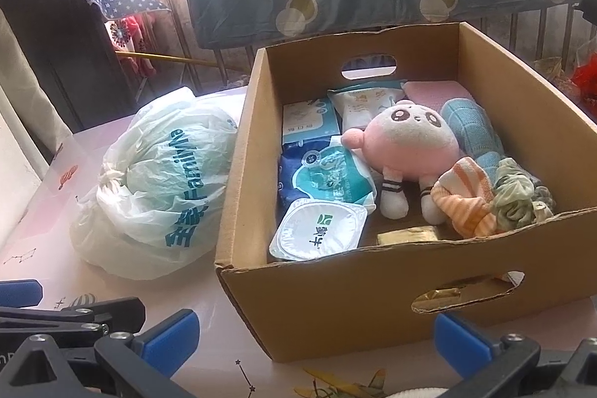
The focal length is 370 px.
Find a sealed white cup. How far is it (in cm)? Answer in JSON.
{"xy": [317, 230], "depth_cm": 27.3}
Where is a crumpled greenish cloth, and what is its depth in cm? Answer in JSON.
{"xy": [516, 197], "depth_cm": 25.6}
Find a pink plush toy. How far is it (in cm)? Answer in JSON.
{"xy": [409, 142], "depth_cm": 32.3}
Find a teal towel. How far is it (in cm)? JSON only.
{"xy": [469, 123], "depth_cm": 34.7}
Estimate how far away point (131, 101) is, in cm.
96.2
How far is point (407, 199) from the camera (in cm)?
34.1
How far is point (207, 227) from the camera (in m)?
0.350
